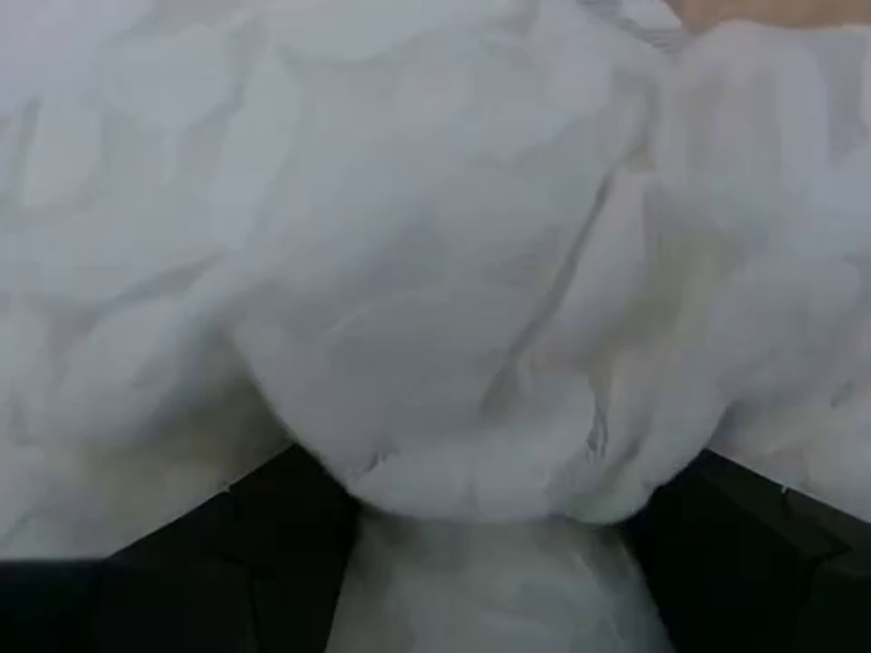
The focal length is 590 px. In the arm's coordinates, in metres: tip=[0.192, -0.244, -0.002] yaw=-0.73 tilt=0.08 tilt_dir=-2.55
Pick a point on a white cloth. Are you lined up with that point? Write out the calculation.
White cloth: pixel (474, 563)
Going straight down, the gripper lands at: (479, 434)
Offset right in the image ≈ -0.002 m
Offset up in the image ≈ -0.002 m
Image right, in the arm's axes = (cos(yaw), sin(yaw)) = (cos(-0.73), sin(-0.73)) = (0.745, -0.667)
Image up, in the arm's axes = (-sin(yaw), cos(yaw)) = (0.667, 0.745)
Move = offset right * image right + offset up * image up = -0.002 * (0.745, -0.667) + (-0.002) * (0.667, 0.745) = (-0.003, 0.000) m
Target = tip + move = (0.192, -0.244) + (-0.003, 0.000) = (0.189, -0.244) m
Length of the move = sqrt((-0.003)^2 + 0.000^2) = 0.003 m
Lined up (within 0.02 m)? 0.003 < 0.02, so yes
